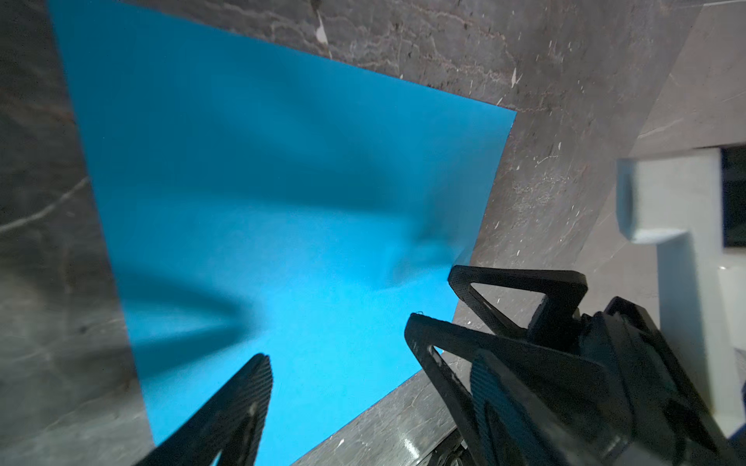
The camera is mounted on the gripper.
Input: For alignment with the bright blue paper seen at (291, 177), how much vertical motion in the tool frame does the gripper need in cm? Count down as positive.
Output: -6.0
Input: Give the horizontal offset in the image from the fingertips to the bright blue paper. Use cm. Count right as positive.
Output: -2.7
